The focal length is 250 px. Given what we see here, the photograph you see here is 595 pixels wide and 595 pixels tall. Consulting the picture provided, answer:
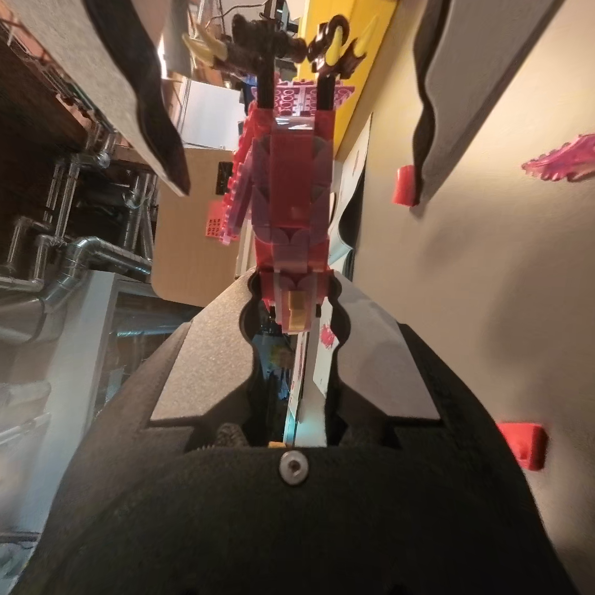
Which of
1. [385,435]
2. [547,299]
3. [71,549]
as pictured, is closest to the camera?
[71,549]

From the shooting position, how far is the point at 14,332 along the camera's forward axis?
83.49 inches

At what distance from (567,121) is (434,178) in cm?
6.1

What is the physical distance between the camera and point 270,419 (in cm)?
389.5

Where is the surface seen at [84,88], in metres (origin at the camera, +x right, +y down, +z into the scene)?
(-0.056, -0.055, 0.066)

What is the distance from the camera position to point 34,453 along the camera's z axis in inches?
95.57

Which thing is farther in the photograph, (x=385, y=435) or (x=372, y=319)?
(x=372, y=319)

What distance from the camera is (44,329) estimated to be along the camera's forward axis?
7.722 ft

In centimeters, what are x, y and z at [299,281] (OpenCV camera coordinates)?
(0.1, -0.8, 12.0)

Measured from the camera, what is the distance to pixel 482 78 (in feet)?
0.174

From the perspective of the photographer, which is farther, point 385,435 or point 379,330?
point 379,330

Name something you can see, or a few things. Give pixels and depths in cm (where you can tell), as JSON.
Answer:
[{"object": "beige table", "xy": [482, 289], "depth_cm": 11.7}, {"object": "white booklet", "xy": [322, 354]}, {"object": "red brick", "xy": [521, 451], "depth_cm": 8.7}]

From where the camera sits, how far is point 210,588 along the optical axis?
3.7 centimetres

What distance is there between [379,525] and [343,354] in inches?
1.71

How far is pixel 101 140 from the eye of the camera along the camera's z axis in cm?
269.1

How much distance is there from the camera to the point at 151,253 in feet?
11.639

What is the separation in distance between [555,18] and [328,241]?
0.128m

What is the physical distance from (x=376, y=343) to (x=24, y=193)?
3.541 metres
